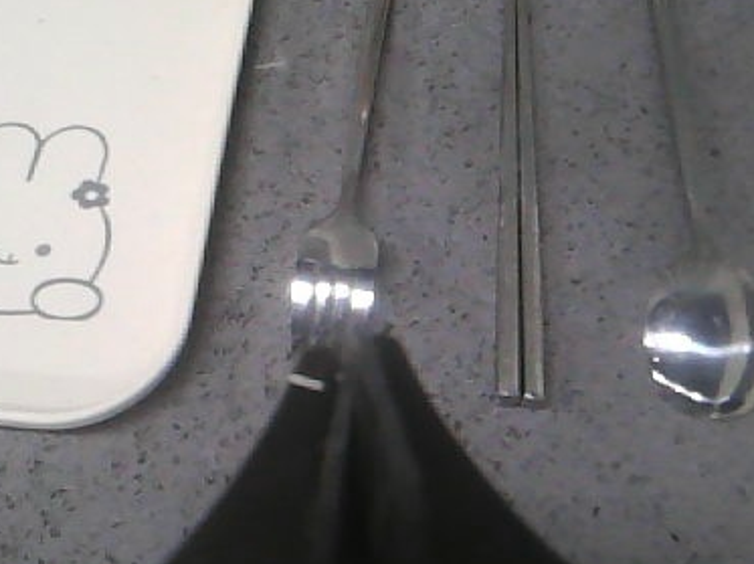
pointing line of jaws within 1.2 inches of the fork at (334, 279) No.
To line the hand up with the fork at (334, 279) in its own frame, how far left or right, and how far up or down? Left by 5 millimetres, then down by 73 millimetres.
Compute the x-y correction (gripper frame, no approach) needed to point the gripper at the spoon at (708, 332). Right by 105 millimetres, then down by 83 millimetres.
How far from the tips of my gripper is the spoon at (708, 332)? About 207 millimetres.
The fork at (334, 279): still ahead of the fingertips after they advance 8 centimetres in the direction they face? Yes.
